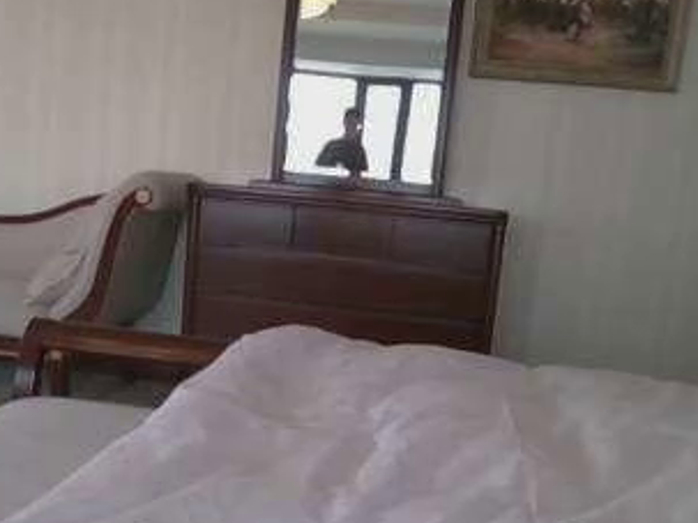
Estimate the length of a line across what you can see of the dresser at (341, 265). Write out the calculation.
Physical size ≈ 111.4 cm
Edge pixels: (188, 258), (499, 274)
Size in pixels = √((499 - 188)² + (274 - 258)²) = 311 px
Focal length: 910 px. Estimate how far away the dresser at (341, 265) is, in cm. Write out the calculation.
Depth = focal length · physical size / size in pixels = 910 · 111.4 / 311 = 326.0 cm
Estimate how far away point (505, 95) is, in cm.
352.6
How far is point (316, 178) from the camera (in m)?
3.64
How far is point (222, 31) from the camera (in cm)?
361.8
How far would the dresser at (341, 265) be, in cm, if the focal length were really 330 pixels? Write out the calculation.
Depth = focal length · physical size / size in pixels = 330 · 111.4 / 311 = 118.2 cm
